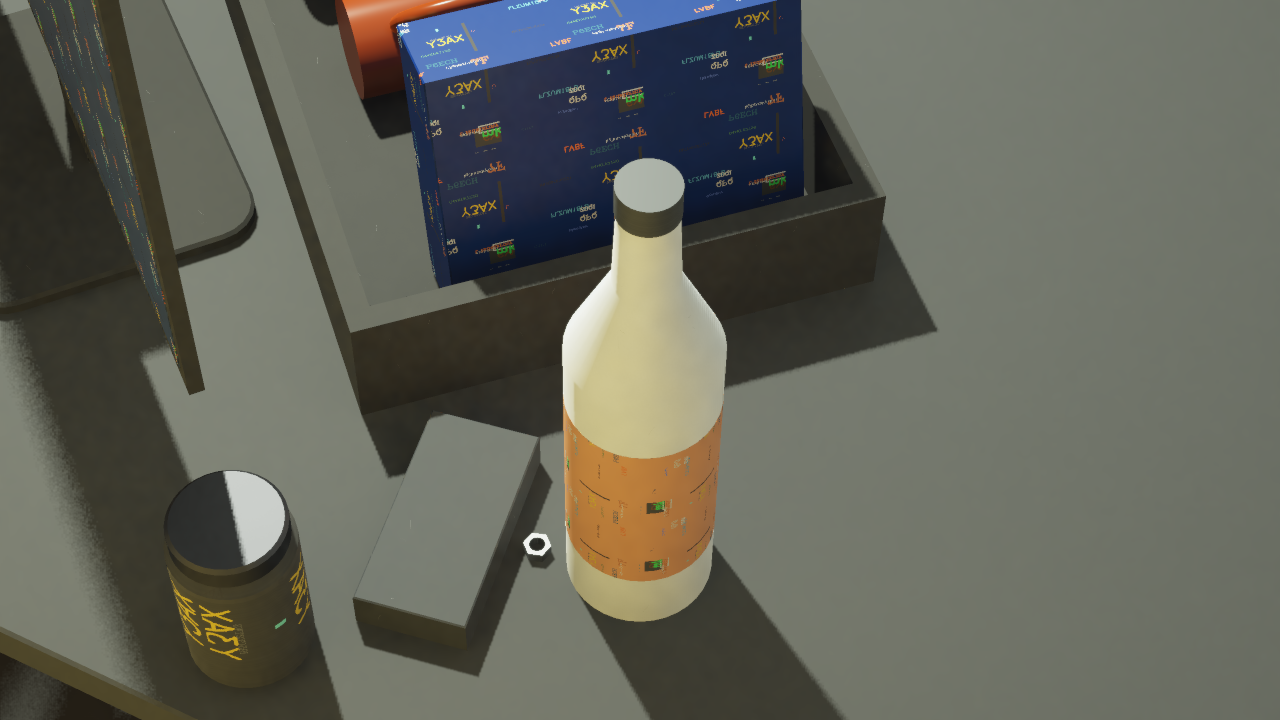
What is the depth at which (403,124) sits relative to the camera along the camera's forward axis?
1.451 meters

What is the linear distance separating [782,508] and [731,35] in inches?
9.87

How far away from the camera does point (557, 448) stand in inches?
51.96

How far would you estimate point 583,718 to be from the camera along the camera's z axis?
1.224 m

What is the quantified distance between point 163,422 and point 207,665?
167 mm

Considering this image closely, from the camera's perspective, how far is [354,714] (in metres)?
1.223

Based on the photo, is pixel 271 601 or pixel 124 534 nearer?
pixel 271 601

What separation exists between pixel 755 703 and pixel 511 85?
0.337 m

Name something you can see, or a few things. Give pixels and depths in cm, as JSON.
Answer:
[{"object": "jar", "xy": [239, 578], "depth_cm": 114.6}, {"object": "box", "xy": [589, 109], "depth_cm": 127.6}]

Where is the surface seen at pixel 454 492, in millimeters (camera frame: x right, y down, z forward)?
(-97, 69, 1274)

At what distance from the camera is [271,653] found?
1204 millimetres

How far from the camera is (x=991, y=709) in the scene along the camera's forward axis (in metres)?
1.230

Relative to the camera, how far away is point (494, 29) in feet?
4.152

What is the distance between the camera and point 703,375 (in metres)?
1.110

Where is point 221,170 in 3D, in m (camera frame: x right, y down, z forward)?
(-0.243, -0.110, 1.419)

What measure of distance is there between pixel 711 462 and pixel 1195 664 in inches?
11.04

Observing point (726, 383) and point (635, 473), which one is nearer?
point (635, 473)

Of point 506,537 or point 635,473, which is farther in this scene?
point 506,537
